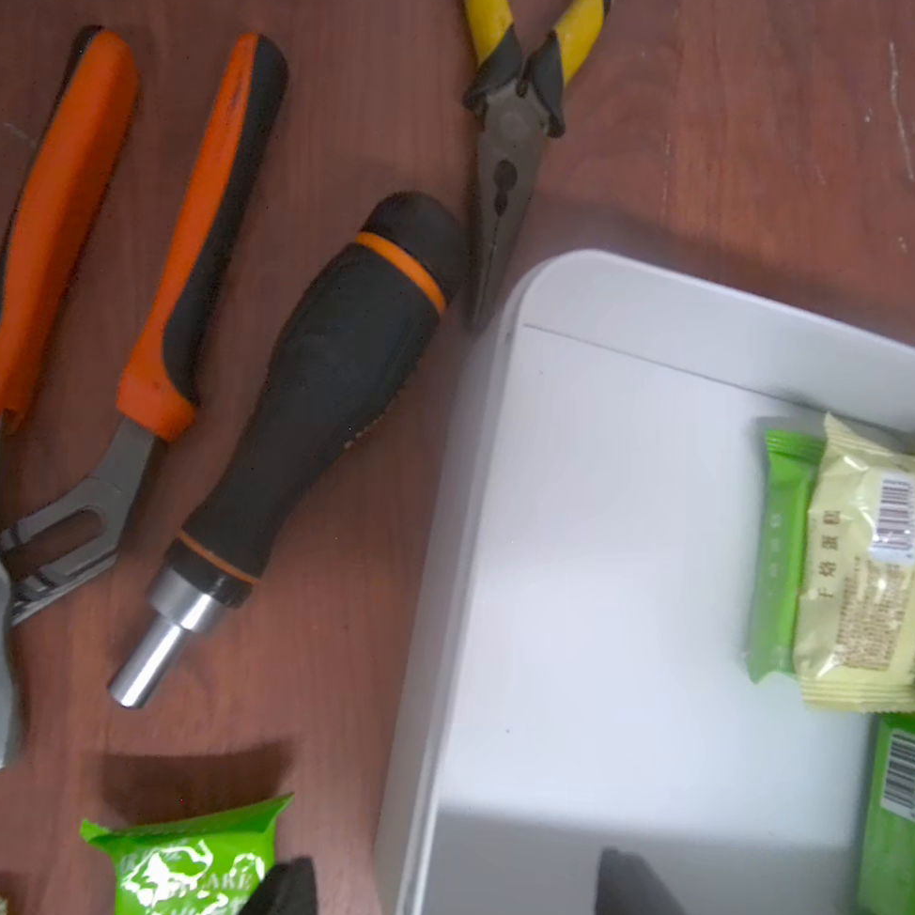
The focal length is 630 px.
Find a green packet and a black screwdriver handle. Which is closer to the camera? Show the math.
Green packet: pixel (791, 448), depth ≈ 21.9 cm
Black screwdriver handle: pixel (359, 331), depth ≈ 16.9 cm
Depths: 16.9 < 21.9
Closer to the camera: black screwdriver handle
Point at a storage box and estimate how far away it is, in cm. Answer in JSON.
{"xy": [591, 730], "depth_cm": 21.1}
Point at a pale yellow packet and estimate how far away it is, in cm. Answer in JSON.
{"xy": [879, 491], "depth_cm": 19.8}
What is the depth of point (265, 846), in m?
0.174
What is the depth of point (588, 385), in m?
0.217
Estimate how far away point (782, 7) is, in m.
0.244
